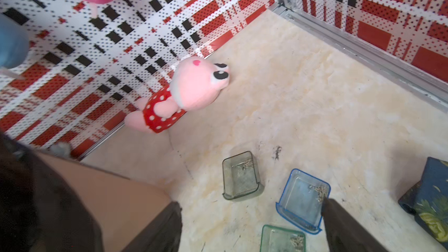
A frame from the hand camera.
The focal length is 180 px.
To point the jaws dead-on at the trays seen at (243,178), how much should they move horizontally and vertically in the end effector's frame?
left 0.012 m, down 0.121 m
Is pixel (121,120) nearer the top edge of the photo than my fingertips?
yes
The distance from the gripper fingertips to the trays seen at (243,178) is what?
0.191 m
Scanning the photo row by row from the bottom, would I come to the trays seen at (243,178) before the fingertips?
no
